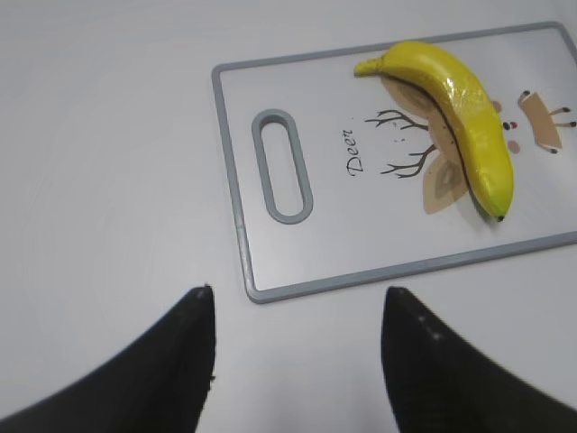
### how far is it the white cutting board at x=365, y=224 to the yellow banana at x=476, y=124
Approximately 122 mm.

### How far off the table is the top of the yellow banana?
Its top is 40 mm up.

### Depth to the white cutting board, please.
Roughly 363 mm from the viewpoint.

